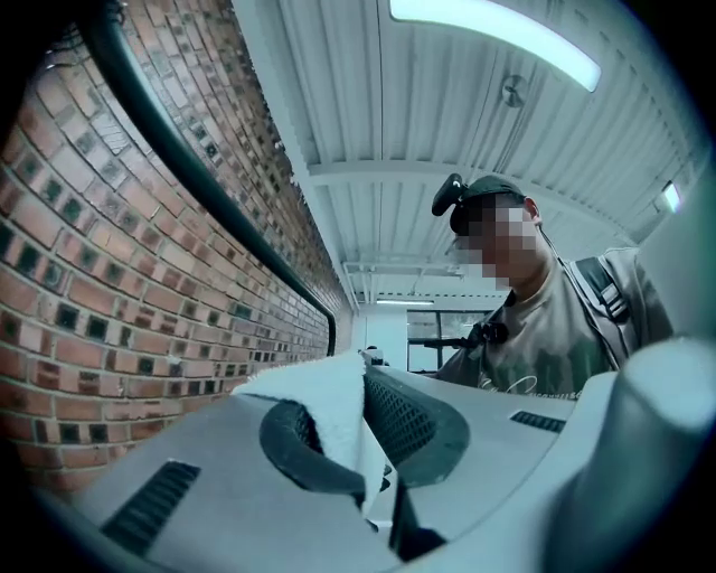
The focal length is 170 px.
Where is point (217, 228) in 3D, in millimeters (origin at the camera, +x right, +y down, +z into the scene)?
(-488, -195, 475)

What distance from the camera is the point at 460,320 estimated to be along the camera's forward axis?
13.948 ft

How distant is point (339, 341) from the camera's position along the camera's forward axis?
2.63 m

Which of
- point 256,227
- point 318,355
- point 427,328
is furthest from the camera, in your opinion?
point 427,328

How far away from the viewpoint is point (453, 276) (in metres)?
2.68

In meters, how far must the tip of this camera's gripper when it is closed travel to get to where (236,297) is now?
0.69

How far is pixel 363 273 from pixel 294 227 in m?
1.66

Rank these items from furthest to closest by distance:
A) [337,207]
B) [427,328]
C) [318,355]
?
[427,328] > [337,207] > [318,355]

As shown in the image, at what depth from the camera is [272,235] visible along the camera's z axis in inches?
32.30

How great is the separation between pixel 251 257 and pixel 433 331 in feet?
14.73

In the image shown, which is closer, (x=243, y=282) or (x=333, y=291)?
(x=243, y=282)

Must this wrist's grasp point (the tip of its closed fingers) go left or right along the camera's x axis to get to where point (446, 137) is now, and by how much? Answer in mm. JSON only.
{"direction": "right", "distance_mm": 699}

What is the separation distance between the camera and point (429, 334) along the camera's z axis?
162.33 inches

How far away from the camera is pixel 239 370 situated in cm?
57.9

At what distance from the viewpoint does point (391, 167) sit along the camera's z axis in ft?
3.98

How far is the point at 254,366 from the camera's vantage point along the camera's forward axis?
2.218 ft

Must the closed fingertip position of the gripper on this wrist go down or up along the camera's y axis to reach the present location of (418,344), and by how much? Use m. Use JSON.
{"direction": "down", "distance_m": 1.477}

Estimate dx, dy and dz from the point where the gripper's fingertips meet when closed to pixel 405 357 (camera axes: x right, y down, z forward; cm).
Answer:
(114.4, 168.9, 360.6)

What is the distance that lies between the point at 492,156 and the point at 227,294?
207.5cm

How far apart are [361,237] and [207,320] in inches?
82.44

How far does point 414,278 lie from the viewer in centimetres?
314.0

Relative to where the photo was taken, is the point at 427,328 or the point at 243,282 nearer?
the point at 243,282

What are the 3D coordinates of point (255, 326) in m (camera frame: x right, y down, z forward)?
(-0.474, 0.197, 0.708)

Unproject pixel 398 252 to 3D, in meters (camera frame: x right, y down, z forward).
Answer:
(0.658, -0.501, 2.570)

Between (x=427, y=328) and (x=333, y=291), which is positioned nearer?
(x=333, y=291)

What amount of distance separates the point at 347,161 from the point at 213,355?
1.63 metres

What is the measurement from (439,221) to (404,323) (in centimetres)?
278.8
